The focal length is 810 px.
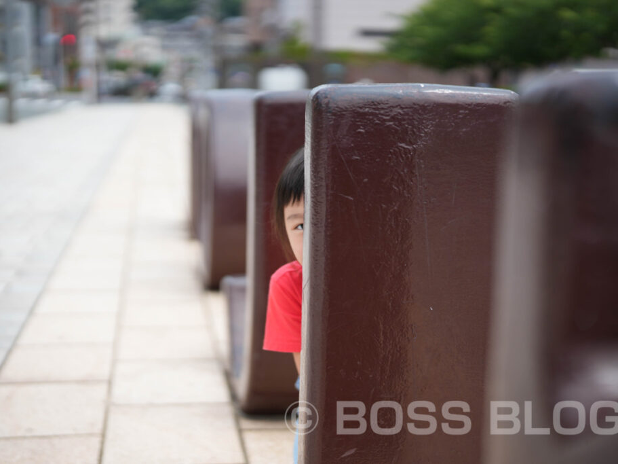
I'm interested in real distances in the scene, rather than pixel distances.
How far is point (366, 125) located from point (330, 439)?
30.7 inches

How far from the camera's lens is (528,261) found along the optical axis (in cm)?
99

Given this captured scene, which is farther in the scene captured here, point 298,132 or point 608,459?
point 298,132

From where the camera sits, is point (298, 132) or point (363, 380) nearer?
point (363, 380)

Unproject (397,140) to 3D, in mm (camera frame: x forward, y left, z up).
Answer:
(1899, -209, 215)

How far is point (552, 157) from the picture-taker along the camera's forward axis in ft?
3.03

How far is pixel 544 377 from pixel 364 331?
981 mm

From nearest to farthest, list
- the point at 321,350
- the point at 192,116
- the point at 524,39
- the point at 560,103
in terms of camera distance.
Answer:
the point at 560,103, the point at 321,350, the point at 192,116, the point at 524,39

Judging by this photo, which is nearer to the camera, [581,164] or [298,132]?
[581,164]

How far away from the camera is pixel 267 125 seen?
9.90 ft

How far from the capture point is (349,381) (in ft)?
6.46

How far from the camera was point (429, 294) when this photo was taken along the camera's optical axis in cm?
199

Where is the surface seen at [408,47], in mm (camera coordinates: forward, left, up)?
(39509, -4877, 9027)

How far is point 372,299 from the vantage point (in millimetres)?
1950

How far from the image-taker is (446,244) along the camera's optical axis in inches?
78.2

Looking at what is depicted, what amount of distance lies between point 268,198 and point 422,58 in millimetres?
34719

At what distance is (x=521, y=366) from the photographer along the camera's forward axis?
1021mm

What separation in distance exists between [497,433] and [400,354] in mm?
836

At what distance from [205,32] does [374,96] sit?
192 feet

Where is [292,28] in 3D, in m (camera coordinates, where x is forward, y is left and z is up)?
(59.30, 1.25, 14.92)

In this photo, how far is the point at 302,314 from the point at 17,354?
2343 millimetres

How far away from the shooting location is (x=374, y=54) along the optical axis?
145 ft

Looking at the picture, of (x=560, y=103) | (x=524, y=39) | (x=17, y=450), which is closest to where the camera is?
(x=560, y=103)
